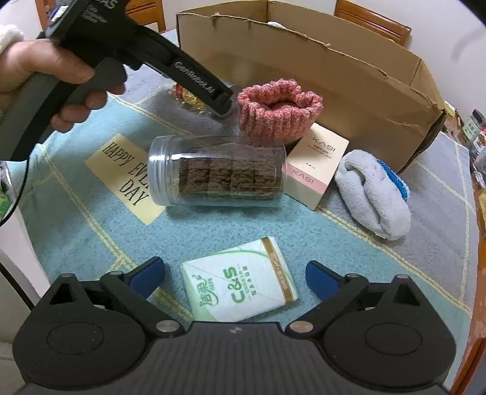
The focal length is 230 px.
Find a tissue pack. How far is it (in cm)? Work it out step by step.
Pixel: (238, 281)
Edge pixels: (188, 298), (288, 268)
Apparent size = sqrt((288 - 188)**2 + (298 - 268)**2) = 104 px
Actual size ~ 6.3 cm
Depth = focal length * actual size / apparent size = 230 * 6.3 / 104 = 13.9 cm
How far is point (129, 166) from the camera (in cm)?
19.7
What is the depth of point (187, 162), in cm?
14.7
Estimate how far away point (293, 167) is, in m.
0.169
